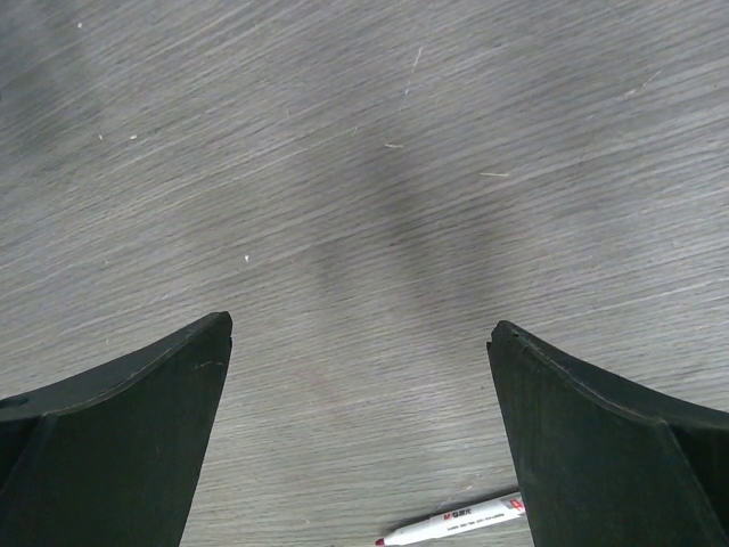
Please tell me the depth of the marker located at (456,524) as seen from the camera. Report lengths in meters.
0.222 m.

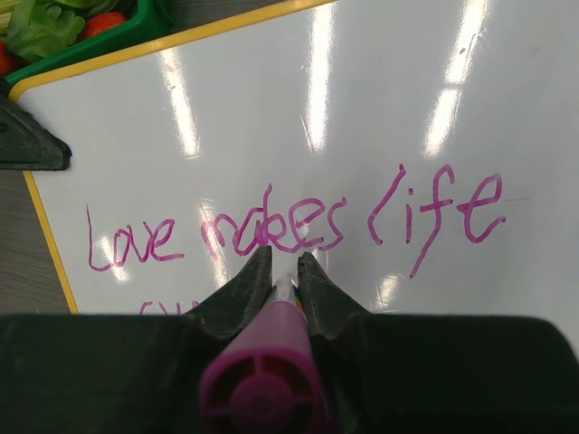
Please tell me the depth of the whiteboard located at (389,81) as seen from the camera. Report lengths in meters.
0.164 m.

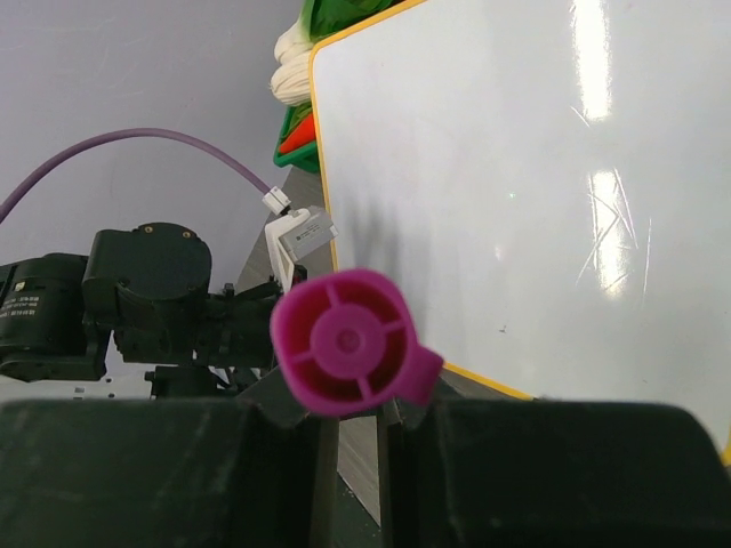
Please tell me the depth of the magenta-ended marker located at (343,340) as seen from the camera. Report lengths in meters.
0.066 m.

